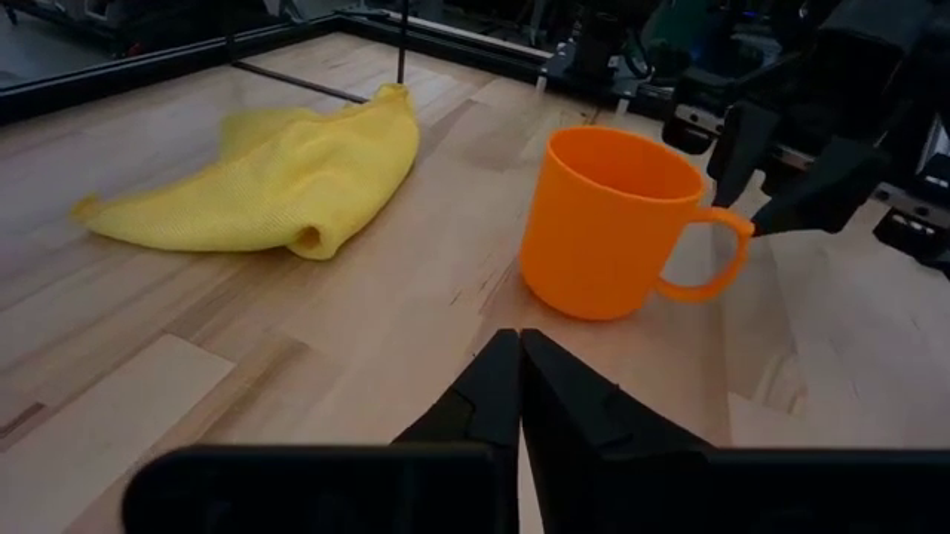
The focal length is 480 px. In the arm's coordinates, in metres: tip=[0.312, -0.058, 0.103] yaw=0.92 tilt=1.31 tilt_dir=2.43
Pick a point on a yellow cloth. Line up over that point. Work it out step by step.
Yellow cloth: at (308, 172)
Where the gripper would land: below the image
Error right in the image ≈ -0.108 m
Error up in the image ≈ 0.217 m
Image right, in the arm's axes = (cos(yaw), sin(yaw)) = (cos(0.92), sin(0.92)) = (0.606, 0.796)
Image up, in the arm's axes = (-sin(yaw), cos(yaw)) = (-0.796, 0.606)
Move = error right × image right + error up × image up = -0.108 × (0.606, 0.796) + 0.217 × (-0.796, 0.606) = (-0.238, 0.046) m
Target = tip + move = (0.312, -0.058) + (-0.238, 0.046) = (0.074, -0.012) m
Distance to move = √((-0.238)² + 0.046²) = 0.242 m
Lined up already (within 0.02 m)? 0.242 ≥ 0.02, so no
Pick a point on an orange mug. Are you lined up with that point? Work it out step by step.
Orange mug: at (618, 193)
Where the gripper would land: below the image
Error right in the image ≈ 0.061 m
Error up in the image ≈ 0.131 m
Image right, in the arm's axes = (cos(yaw), sin(yaw)) = (cos(0.92), sin(0.92)) = (0.606, 0.796)
Image up, in the arm's axes = (-sin(yaw), cos(yaw)) = (-0.796, 0.606)
Move = error right × image right + error up × image up = 0.061 × (0.606, 0.796) + 0.131 × (-0.796, 0.606) = (-0.067, 0.128) m
Target = tip + move = (0.312, -0.058) + (-0.067, 0.128) = (0.245, 0.070) m
Distance to move = √((-0.067)² + 0.128²) = 0.144 m
Lined up (within 0.02 m)? 0.144 ≥ 0.02, so no
